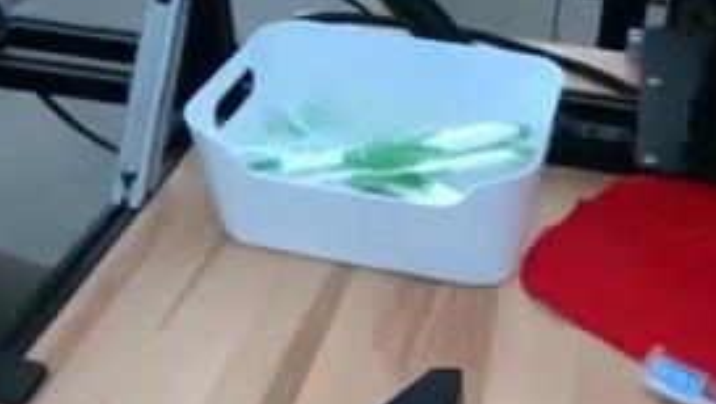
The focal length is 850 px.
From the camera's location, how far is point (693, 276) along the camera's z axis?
0.466 m

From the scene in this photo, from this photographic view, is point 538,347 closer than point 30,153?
Yes

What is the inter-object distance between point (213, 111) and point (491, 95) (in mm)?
164

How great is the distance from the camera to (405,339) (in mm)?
452

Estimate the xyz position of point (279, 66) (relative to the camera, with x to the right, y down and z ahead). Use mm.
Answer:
(-46, -84, 562)

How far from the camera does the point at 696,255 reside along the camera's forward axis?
48.0 centimetres

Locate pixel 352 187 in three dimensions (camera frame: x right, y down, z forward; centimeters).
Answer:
(-0.1, -0.8, 50.7)

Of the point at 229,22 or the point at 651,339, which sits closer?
the point at 651,339

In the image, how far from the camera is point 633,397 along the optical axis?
40.9 cm

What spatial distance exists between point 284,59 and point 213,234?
121 mm

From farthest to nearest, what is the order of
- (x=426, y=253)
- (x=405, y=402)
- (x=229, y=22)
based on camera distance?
(x=229, y=22) > (x=426, y=253) > (x=405, y=402)

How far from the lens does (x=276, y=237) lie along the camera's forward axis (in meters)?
0.505

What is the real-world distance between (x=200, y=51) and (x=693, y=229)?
0.341m

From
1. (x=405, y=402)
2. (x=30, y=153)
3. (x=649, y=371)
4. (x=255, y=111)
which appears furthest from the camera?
(x=30, y=153)

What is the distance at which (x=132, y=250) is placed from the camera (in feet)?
1.714

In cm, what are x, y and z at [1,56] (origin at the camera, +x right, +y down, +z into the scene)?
(-25.8, -10.6, 69.8)

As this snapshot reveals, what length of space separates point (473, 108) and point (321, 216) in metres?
0.124

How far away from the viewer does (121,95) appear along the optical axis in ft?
2.126

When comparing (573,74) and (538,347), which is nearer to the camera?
(538,347)

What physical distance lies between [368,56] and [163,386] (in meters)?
0.240

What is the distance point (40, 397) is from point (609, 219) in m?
0.327

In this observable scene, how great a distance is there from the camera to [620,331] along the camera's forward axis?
441 millimetres

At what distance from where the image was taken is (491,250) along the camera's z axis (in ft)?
1.527
